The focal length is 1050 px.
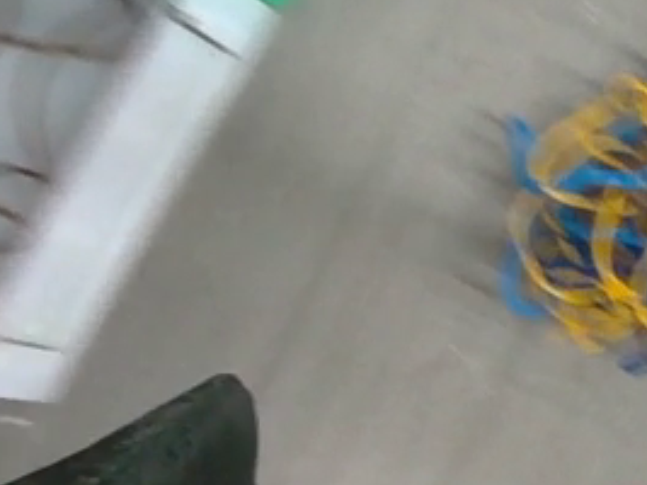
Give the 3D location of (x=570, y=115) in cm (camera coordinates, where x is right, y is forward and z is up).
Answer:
(7.5, 30.9, 3.9)

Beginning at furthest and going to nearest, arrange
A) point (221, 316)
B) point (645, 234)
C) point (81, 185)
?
point (221, 316)
point (645, 234)
point (81, 185)

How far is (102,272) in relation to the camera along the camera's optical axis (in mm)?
286

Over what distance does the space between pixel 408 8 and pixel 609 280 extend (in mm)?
100

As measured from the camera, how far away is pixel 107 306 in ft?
1.062

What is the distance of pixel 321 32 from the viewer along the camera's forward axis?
0.314 metres

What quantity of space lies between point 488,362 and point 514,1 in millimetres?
111

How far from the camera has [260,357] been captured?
32.5 cm

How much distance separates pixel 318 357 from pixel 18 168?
9.9 centimetres

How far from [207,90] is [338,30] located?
0.055 m

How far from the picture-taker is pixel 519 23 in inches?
12.31

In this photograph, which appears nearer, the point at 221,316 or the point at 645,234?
the point at 645,234

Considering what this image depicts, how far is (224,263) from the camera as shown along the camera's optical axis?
32.2cm

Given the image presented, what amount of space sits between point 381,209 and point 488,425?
0.249 feet

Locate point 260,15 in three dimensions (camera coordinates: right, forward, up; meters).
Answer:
(-0.014, 0.279, 0.058)

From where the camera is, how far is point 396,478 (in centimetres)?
32.9

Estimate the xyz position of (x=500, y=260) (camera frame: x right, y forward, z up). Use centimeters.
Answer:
(5.5, 32.1, -0.6)

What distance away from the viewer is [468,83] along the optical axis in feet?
1.034

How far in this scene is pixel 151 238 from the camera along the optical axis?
32.1 centimetres

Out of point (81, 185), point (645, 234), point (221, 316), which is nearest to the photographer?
point (81, 185)

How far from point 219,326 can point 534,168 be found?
0.105m

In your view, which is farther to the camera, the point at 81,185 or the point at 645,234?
the point at 645,234
